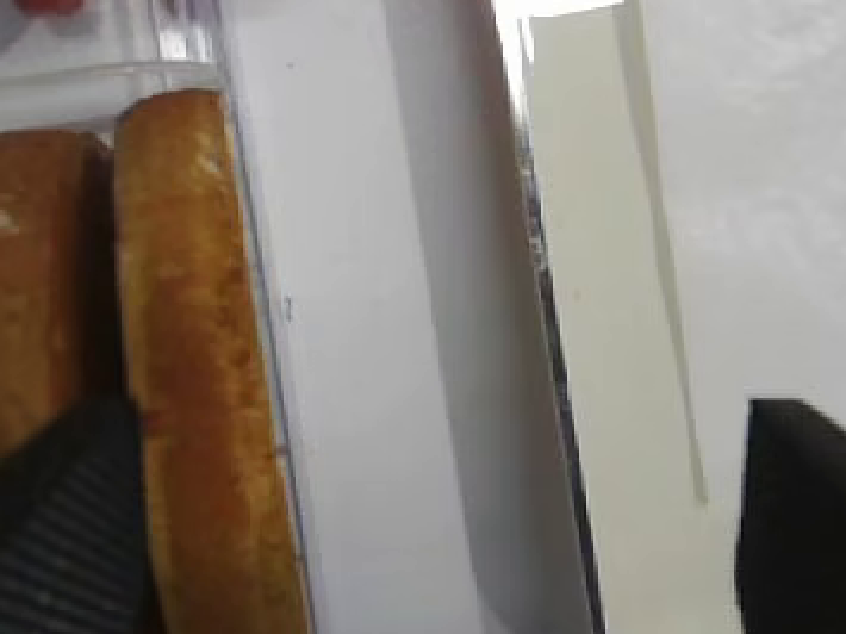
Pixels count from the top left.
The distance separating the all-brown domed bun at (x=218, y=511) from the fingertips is 4.3 cm.
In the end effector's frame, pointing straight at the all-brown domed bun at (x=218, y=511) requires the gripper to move down.
